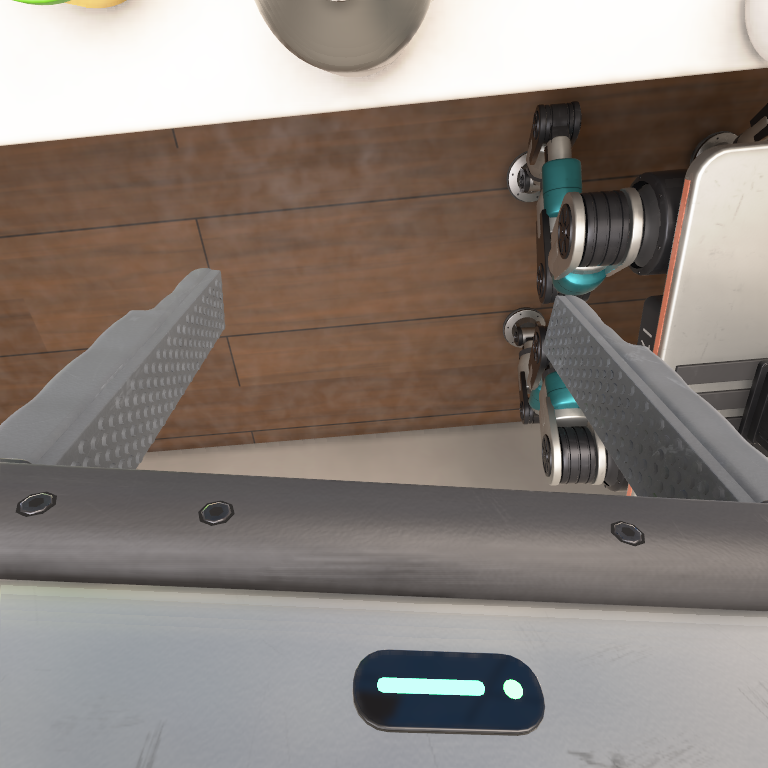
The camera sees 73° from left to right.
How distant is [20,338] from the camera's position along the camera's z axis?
125.5cm

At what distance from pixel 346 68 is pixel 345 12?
2.9 centimetres

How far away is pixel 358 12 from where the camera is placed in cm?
22.9

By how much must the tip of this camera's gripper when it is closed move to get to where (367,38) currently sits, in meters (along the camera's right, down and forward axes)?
(-0.010, -0.131, 0.035)

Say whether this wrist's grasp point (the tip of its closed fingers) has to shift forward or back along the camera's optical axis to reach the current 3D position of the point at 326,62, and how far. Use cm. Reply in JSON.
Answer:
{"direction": "forward", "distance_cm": 4.6}

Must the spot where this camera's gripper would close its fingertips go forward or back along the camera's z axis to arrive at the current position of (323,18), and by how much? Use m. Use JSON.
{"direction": "forward", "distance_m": 0.025}

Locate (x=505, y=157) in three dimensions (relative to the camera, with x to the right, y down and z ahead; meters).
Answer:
(0.250, -0.467, 1.073)

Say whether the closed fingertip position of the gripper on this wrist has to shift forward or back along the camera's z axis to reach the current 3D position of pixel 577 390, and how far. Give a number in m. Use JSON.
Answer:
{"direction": "back", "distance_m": 0.028}

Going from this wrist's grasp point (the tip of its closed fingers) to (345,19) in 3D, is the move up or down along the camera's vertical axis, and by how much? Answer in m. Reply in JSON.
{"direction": "up", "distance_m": 0.133}

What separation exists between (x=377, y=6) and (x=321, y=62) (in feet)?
0.124

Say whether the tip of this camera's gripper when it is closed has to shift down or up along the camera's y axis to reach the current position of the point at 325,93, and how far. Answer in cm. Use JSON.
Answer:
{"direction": "up", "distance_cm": 17.8}

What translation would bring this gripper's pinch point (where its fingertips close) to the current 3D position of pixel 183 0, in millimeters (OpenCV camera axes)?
(-134, -224, 136)

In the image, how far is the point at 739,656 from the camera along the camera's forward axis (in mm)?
58

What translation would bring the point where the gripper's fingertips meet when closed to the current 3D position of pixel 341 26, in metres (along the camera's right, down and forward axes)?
(-0.021, -0.132, 0.028)

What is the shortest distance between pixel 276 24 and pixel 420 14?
2.66 inches

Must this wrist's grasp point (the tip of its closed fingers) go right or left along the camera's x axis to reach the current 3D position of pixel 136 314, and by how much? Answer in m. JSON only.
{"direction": "left", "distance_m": 0.075}

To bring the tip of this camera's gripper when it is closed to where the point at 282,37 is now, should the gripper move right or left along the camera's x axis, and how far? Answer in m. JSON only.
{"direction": "left", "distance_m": 0.050}

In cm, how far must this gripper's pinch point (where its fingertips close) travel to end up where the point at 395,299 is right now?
102.9

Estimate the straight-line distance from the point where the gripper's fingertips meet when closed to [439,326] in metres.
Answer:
1.064

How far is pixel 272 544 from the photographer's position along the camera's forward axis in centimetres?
6.8
